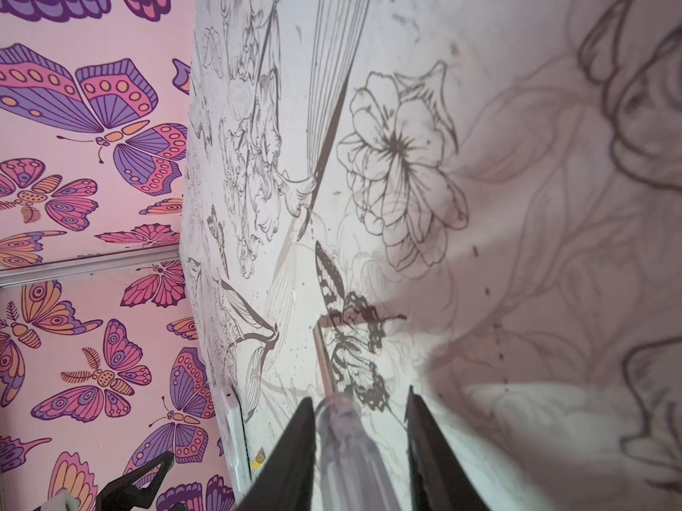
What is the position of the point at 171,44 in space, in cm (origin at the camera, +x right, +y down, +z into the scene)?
(-18.7, -22.0, 33.0)

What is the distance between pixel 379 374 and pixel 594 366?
80mm

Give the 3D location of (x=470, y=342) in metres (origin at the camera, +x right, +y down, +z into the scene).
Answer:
(0.038, 0.024, 0.082)

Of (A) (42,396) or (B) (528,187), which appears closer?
(B) (528,187)

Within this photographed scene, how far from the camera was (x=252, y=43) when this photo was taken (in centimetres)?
17.4

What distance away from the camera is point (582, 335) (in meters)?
0.058

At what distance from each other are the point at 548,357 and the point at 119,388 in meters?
0.924

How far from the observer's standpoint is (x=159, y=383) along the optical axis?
2.526ft

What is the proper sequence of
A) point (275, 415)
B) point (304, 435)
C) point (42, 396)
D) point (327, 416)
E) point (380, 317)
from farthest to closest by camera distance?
point (42, 396) > point (275, 415) > point (327, 416) > point (380, 317) > point (304, 435)

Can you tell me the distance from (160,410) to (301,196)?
832 millimetres

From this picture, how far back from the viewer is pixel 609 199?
0.166 ft

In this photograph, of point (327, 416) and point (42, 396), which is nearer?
point (327, 416)

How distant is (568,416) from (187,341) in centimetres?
91.2

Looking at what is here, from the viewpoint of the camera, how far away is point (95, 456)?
68.4 centimetres

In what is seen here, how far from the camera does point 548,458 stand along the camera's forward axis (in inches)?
2.72

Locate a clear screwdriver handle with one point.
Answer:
[343, 441]

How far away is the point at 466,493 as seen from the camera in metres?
0.058

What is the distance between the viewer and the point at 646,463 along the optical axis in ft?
0.174
